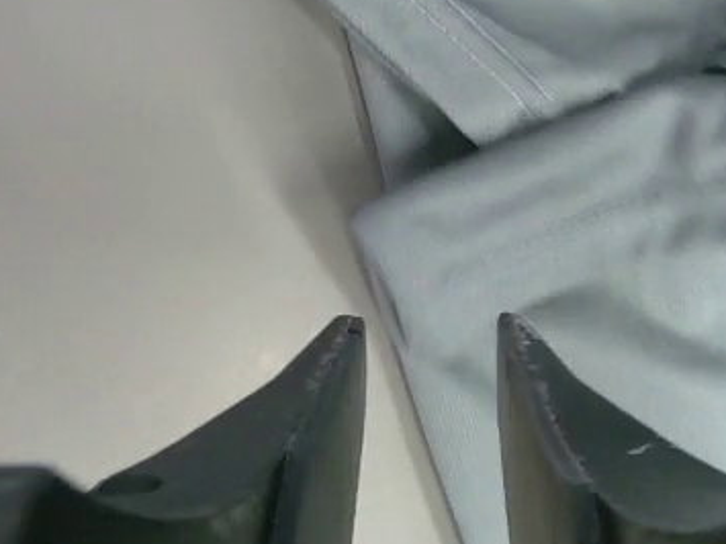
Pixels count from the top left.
farther from lens, the point at <573, 424> or the point at <225, 66>: The point at <225, 66>
range to the point at <371, 148>: 21.3cm
the point at <475, 185> z-depth: 22.3cm
lens-to-point at <434, 140> distance: 21.6cm
viewer distance to the point at <395, 35>: 20.5cm
